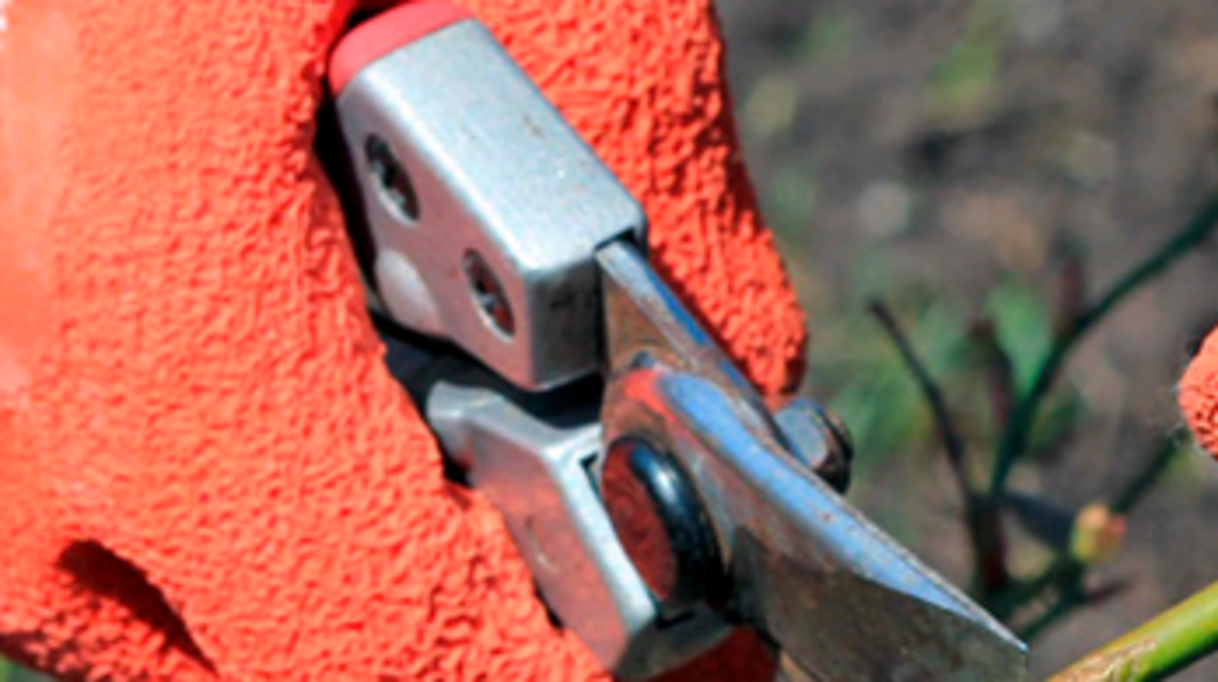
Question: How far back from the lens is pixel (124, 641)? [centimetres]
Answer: Somewhere near 33.5 centimetres.

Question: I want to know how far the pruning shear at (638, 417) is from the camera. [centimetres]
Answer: That's 31.7 centimetres.

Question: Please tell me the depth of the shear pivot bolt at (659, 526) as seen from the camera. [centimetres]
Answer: It's roughly 31.5 centimetres from the lens.

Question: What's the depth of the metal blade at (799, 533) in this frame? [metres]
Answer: 0.301 metres, roughly.

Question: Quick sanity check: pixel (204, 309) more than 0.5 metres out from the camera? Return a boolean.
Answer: false

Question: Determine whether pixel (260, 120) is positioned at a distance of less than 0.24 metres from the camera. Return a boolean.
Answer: false

